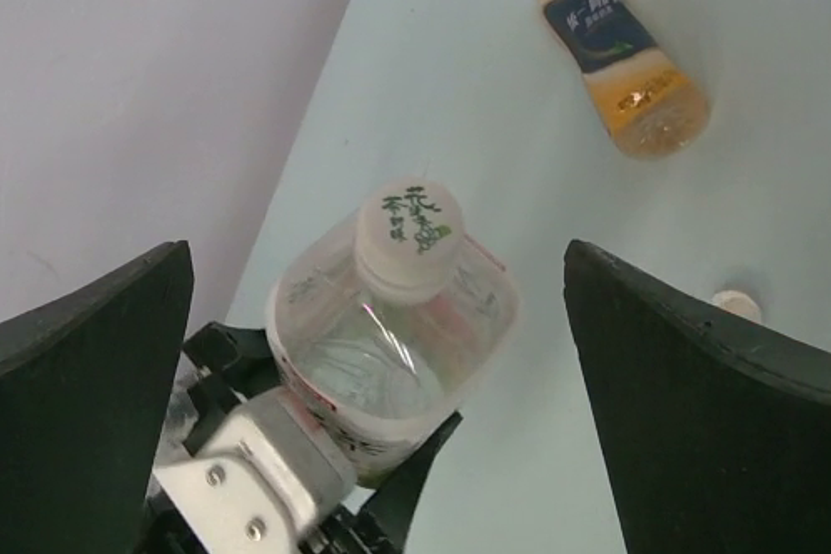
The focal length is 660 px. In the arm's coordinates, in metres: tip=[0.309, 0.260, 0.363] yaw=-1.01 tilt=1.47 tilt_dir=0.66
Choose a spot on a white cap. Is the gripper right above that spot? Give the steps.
White cap: at (409, 226)
Where the gripper would land: (817, 439)
Gap right in the image ≈ -0.013 m
Gap up in the image ≈ 0.022 m
Image right, in the arm's axes = (cos(yaw), sin(yaw)) = (cos(-1.01), sin(-1.01)) = (0.532, -0.847)
Image up, in the arm's axes = (-sin(yaw), cos(yaw)) = (0.847, 0.532)
Move = gap right × image right + gap up × image up = -0.013 × (0.532, -0.847) + 0.022 × (0.847, 0.532) = (0.012, 0.023) m
Goal = tip + move = (0.309, 0.260) + (0.012, 0.023) = (0.321, 0.283) m
Length of the move = √(0.012² + 0.023²) = 0.026 m
Lined up (within 0.02 m)? 0.026 ≥ 0.02, so no
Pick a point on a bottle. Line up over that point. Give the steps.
Bottle: at (653, 112)
Where the gripper would land: (817, 439)
Gap right in the image ≈ -0.019 m
Gap up in the image ≈ 0.202 m
Image right, in the arm's axes = (cos(yaw), sin(yaw)) = (cos(-1.01), sin(-1.01)) = (0.532, -0.847)
Image up, in the arm's axes = (-sin(yaw), cos(yaw)) = (0.847, 0.532)
Move = gap right × image right + gap up × image up = -0.019 × (0.532, -0.847) + 0.202 × (0.847, 0.532) = (0.161, 0.124) m
Goal = tip + move = (0.309, 0.260) + (0.161, 0.124) = (0.470, 0.384) m
Length of the move = √(0.161² + 0.124²) = 0.203 m
Lined up before moving (within 0.02 m)? 0.203 ≥ 0.02, so no
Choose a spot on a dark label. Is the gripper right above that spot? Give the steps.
Dark label: at (591, 17)
Where the gripper would land: (817, 439)
Gap right in the image ≈ -0.041 m
Gap up in the image ≈ 0.301 m
Image right, in the arm's axes = (cos(yaw), sin(yaw)) = (cos(-1.01), sin(-1.01)) = (0.532, -0.847)
Image up, in the arm's axes = (-sin(yaw), cos(yaw)) = (0.847, 0.532)
Move = gap right × image right + gap up × image up = -0.041 × (0.532, -0.847) + 0.301 × (0.847, 0.532) = (0.233, 0.195) m
Goal = tip + move = (0.309, 0.260) + (0.233, 0.195) = (0.542, 0.455) m
Length of the move = √(0.233² + 0.195²) = 0.304 m
Lined up (within 0.02 m)? 0.304 ≥ 0.02, so no
